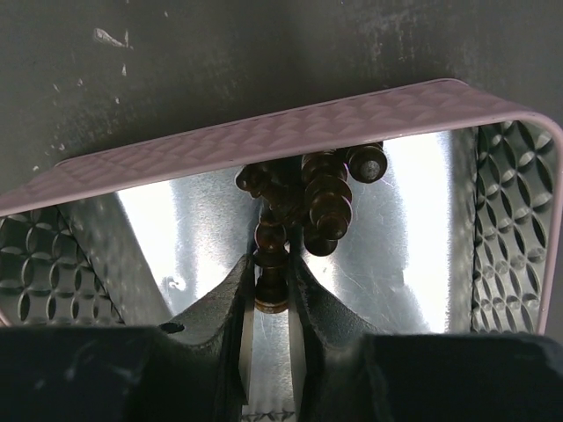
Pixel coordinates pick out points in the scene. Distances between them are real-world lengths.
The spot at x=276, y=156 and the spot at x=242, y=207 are 6.4 cm apart.
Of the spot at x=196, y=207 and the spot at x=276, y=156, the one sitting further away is the spot at x=196, y=207.
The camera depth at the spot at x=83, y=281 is 15.6 cm.
